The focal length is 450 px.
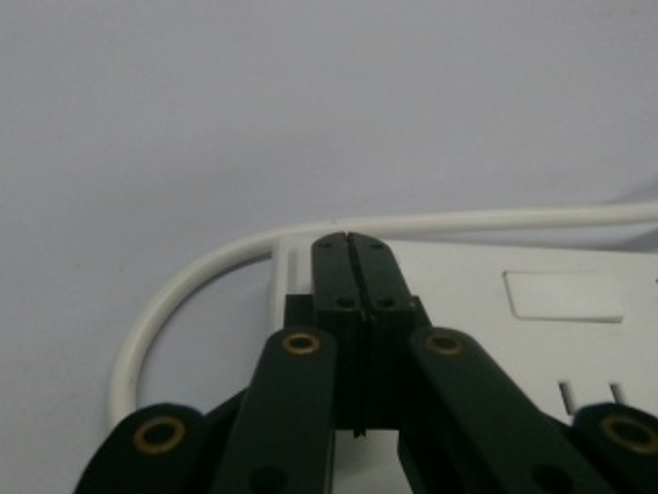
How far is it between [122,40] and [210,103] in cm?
6.1

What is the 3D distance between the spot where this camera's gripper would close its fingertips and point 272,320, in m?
0.026

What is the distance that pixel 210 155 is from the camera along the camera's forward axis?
0.551 feet

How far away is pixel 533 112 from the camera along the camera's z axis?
20.2 centimetres

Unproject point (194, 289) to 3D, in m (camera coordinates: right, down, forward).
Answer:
(-0.042, 0.013, 0.137)

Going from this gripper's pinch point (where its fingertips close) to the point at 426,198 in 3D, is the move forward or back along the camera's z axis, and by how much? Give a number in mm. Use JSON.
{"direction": "forward", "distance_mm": 55}

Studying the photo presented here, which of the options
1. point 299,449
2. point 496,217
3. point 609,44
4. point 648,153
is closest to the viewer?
point 299,449

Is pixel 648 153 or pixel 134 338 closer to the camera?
pixel 134 338

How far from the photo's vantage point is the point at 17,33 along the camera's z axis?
193 mm

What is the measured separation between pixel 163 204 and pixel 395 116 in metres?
0.102

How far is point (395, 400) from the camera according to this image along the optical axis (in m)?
0.078

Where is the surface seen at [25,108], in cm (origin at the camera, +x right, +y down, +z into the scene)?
(-12.1, -5.6, 17.0)

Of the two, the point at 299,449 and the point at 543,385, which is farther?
the point at 543,385

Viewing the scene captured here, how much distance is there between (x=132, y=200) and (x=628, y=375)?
155mm

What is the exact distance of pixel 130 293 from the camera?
13.4 centimetres

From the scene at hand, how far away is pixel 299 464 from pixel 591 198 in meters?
0.172

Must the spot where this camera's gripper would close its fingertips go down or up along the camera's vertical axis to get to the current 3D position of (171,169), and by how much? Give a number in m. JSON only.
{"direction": "up", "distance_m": 0.036}

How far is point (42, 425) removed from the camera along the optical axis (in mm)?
112

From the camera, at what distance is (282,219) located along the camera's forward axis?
15.7 centimetres

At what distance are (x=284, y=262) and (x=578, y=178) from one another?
13.4cm

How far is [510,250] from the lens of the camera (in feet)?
0.424

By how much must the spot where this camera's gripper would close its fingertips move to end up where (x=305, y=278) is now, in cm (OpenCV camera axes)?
(-0.7, -0.1, -1.7)

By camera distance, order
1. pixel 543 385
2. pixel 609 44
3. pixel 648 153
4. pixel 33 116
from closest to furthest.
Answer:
pixel 543 385 → pixel 33 116 → pixel 648 153 → pixel 609 44

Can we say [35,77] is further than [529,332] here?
Yes

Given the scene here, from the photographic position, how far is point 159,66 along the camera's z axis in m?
0.192

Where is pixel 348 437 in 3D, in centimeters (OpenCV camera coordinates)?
(0.3, 3.5, 8.3)

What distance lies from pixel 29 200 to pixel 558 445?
0.166 metres
